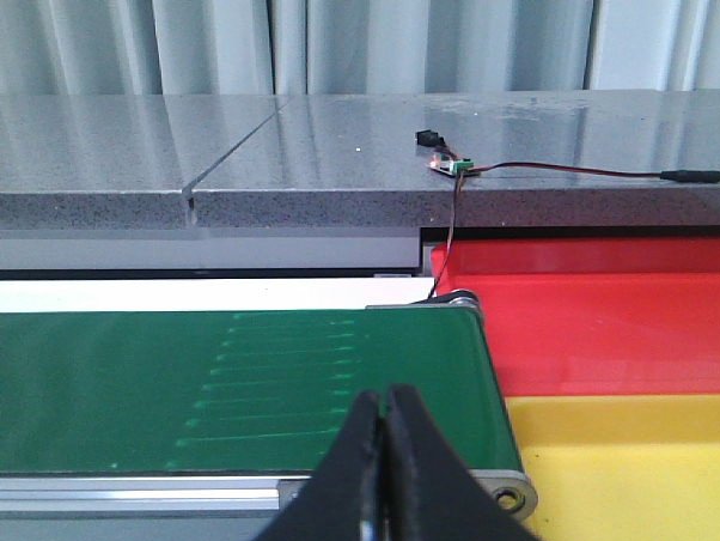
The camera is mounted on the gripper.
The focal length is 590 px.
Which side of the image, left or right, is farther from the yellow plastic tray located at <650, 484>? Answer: left
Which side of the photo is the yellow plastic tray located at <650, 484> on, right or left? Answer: right
